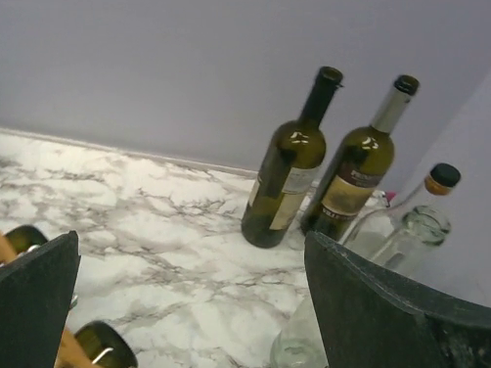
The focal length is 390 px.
How far to the side of the end effector does the wine bottle at pixel (103, 345) lie? 0.093 metres to the left
How far forward, along the gripper's axis, is the wine bottle at pixel (103, 345) from the tips of the jaws? around 0.045 metres
